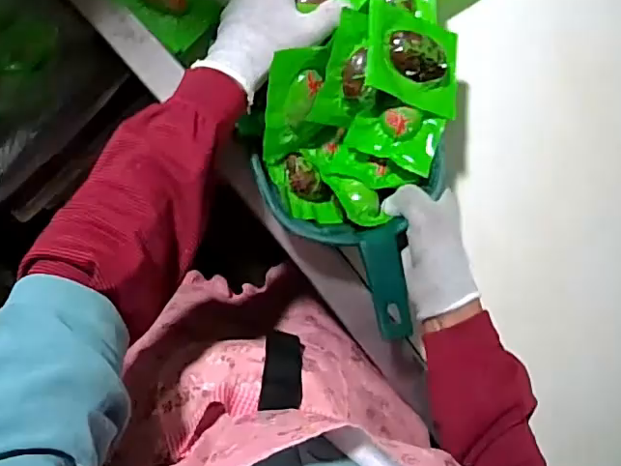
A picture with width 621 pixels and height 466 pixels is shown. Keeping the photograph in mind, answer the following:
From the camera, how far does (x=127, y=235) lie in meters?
0.36

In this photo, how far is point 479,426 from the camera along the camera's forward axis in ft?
1.36

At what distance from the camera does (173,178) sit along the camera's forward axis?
389 millimetres

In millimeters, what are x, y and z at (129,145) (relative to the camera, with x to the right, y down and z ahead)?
(-126, -61, 397)

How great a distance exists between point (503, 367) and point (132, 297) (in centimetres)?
28.5

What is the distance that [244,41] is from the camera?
448 mm

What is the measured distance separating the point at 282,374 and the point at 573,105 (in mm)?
393

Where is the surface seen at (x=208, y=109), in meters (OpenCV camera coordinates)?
(-0.073, -0.090, 0.424)

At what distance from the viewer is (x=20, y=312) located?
0.981 feet

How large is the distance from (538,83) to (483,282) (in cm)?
21.0

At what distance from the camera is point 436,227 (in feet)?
1.50

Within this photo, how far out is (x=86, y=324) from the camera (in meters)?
0.32

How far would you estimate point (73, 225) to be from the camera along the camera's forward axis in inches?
14.04

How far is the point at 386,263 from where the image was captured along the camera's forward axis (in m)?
0.47

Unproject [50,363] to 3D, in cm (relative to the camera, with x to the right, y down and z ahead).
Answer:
(-12.9, 6.9, 27.8)
